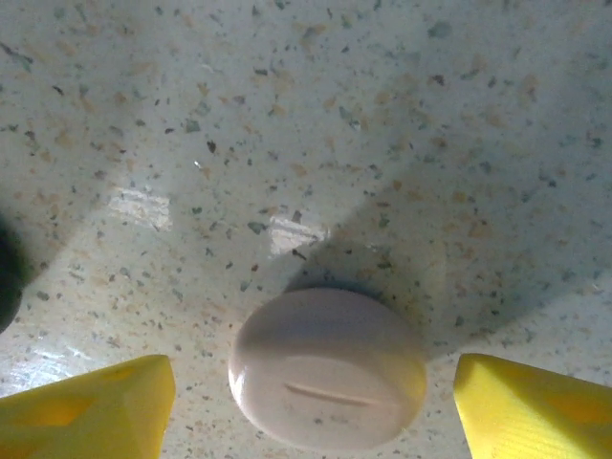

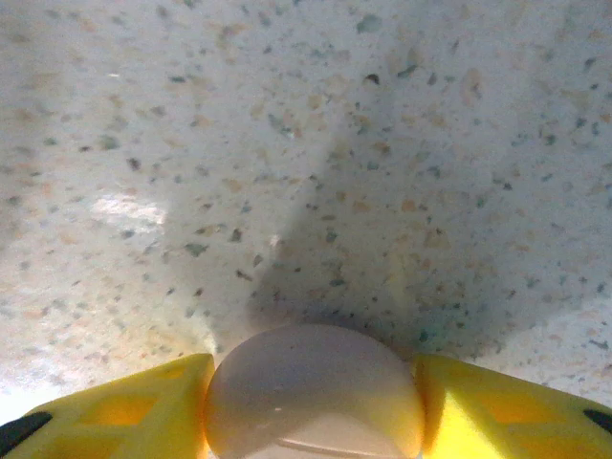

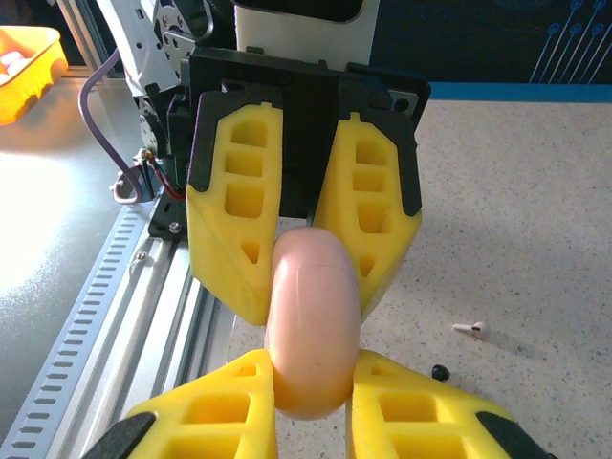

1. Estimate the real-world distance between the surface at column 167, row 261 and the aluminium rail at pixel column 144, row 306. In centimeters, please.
6.0 centimetres.
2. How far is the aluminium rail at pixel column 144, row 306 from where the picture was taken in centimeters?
38.7 centimetres.
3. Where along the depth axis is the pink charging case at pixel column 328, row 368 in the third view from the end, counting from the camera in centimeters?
8.1 centimetres.
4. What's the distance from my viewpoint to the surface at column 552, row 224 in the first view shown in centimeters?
8.1 centimetres.
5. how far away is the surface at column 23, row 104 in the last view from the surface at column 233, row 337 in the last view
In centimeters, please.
57.3 centimetres.
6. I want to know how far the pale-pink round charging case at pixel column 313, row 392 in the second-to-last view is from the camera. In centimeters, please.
7.0 centimetres.
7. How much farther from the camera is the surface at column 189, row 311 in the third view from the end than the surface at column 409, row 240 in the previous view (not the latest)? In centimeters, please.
2.8 centimetres.
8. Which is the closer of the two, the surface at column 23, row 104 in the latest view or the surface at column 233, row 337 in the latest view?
The surface at column 233, row 337 in the latest view.
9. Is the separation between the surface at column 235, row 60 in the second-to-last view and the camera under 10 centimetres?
Yes.
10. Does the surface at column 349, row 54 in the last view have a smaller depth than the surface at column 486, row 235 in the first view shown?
No.
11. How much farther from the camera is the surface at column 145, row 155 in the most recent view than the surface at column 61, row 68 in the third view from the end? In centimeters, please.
36.9 centimetres.
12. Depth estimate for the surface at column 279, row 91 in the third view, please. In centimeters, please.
12.5 centimetres.
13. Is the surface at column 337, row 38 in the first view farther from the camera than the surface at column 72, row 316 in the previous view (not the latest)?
No.
